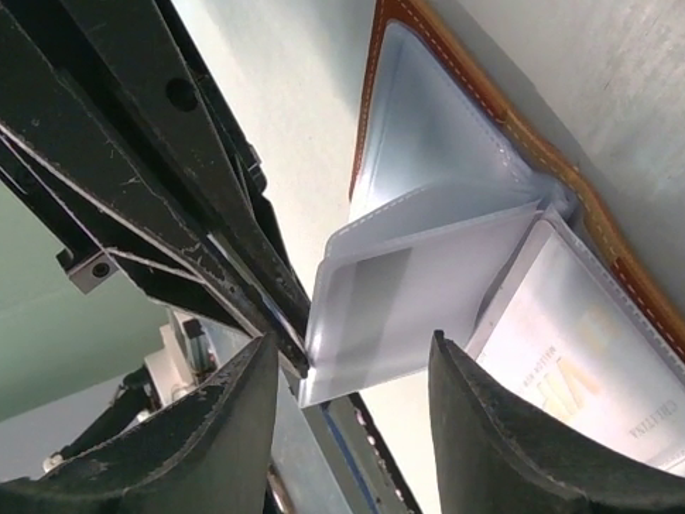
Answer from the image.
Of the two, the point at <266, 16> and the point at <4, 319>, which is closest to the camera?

the point at <266, 16>

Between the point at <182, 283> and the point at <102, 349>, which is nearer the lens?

the point at <182, 283>

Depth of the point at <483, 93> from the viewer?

0.149m

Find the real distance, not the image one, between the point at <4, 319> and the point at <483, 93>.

1.809m

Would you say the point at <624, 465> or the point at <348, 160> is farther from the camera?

the point at <348, 160>

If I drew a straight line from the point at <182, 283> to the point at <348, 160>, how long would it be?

0.085m

